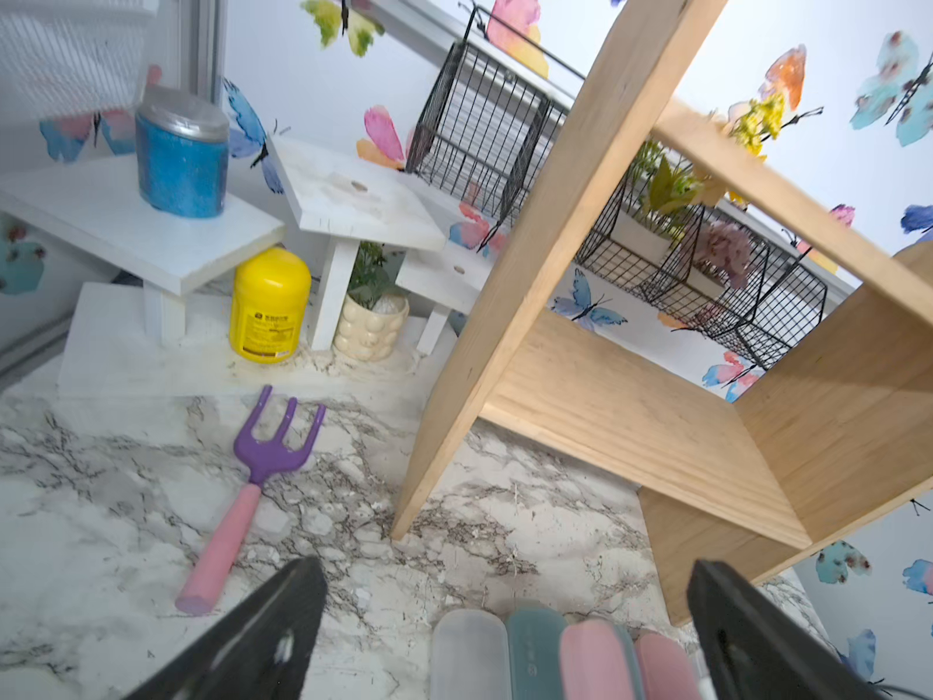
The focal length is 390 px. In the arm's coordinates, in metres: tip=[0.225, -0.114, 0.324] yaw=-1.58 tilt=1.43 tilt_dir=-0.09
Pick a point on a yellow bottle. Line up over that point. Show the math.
Yellow bottle: pixel (273, 278)
Where the gripper would land: below the image
Offset right in the image ≈ -0.176 m
Offset up in the image ≈ 0.334 m
Image right, in the arm's axes = (cos(yaw), sin(yaw)) = (cos(-1.58), sin(-1.58)) = (-0.009, -1.000)
Image up, in the arm's axes = (-sin(yaw), cos(yaw)) = (1.000, -0.009)
Move = offset right · image right + offset up · image up = -0.176 · (-0.009, -1.000) + 0.334 · (1.000, -0.009) = (0.336, 0.173) m
Goal = tip + move = (0.225, -0.114) + (0.336, 0.173) = (0.561, 0.059) m
Length of the move = √(0.336² + 0.173²) = 0.378 m
Lined up before the move (within 0.02 m)? 0.378 ≥ 0.02, so no
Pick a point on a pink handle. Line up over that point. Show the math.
Pink handle: pixel (195, 601)
Where the gripper would land: below the image
Offset right in the image ≈ -0.106 m
Offset up in the image ≈ 0.093 m
Image right, in the arm's axes = (cos(yaw), sin(yaw)) = (cos(-1.58), sin(-1.58)) = (-0.009, -1.000)
Image up, in the arm's axes = (-sin(yaw), cos(yaw)) = (1.000, -0.009)
Move = offset right · image right + offset up · image up = -0.106 · (-0.009, -1.000) + 0.093 · (1.000, -0.009) = (0.094, 0.105) m
Goal = tip + move = (0.225, -0.114) + (0.094, 0.105) = (0.319, -0.009) m
Length of the move = √(0.094² + 0.105²) = 0.141 m
Lined up before the move (within 0.02 m)? 0.141 ≥ 0.02, so no
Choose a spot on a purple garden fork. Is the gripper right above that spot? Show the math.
Purple garden fork: pixel (265, 458)
Where the gripper would land: below the image
Offset right in the image ≈ -0.115 m
Offset up in the image ≈ 0.225 m
Image right, in the arm's axes = (cos(yaw), sin(yaw)) = (cos(-1.58), sin(-1.58)) = (-0.009, -1.000)
Image up, in the arm's axes = (-sin(yaw), cos(yaw)) = (1.000, -0.009)
Move = offset right · image right + offset up · image up = -0.115 · (-0.009, -1.000) + 0.225 · (1.000, -0.009) = (0.226, 0.113) m
Goal = tip + move = (0.225, -0.114) + (0.226, 0.113) = (0.451, -0.001) m
Length of the move = √(0.226² + 0.113²) = 0.253 m
Lined up (within 0.02 m)? 0.253 ≥ 0.02, so no
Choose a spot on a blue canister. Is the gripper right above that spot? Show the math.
Blue canister: pixel (180, 125)
Where the gripper would land: below the image
Offset right in the image ≈ -0.260 m
Offset up in the image ≈ 0.322 m
Image right, in the arm's axes = (cos(yaw), sin(yaw)) = (cos(-1.58), sin(-1.58)) = (-0.009, -1.000)
Image up, in the arm's axes = (-sin(yaw), cos(yaw)) = (1.000, -0.009)
Move = offset right · image right + offset up · image up = -0.260 · (-0.009, -1.000) + 0.322 · (1.000, -0.009) = (0.324, 0.257) m
Goal = tip + move = (0.225, -0.114) + (0.324, 0.257) = (0.549, 0.143) m
Length of the move = √(0.324² + 0.257²) = 0.414 m
Lined up (within 0.02 m)? 0.414 ≥ 0.02, so no
